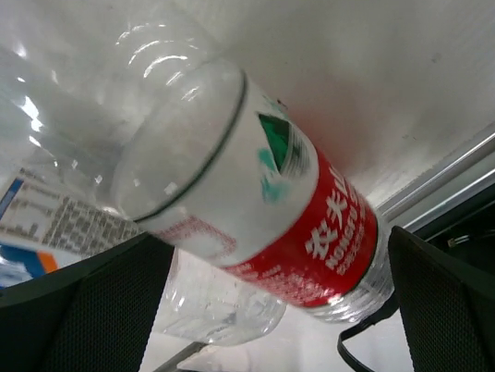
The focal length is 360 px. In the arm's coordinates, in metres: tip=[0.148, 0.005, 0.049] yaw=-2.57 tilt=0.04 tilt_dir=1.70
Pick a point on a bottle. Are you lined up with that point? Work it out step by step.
Bottle: at (270, 211)
Spot straight below the gripper: (280, 231)
Gap right in the picture ≈ -0.002 m
Gap up in the picture ≈ 0.036 m
Picture right, in the arm's axes = (cos(yaw), sin(yaw)) = (cos(-2.57), sin(-2.57)) = (-0.841, -0.541)
Picture up, in the arm's axes = (-sin(yaw), cos(yaw)) = (0.541, -0.841)
Move = gap right * picture right + gap up * picture up = -0.002 * (-0.841, -0.541) + 0.036 * (0.541, -0.841) = (0.021, -0.029) m
Target = tip + move = (0.148, 0.005) + (0.021, -0.029) = (0.169, -0.024) m
Distance to move = sqrt(0.021^2 + (-0.029)^2) = 0.036 m
Lined up (within 0.02 m)? 0.036 >= 0.02, so no
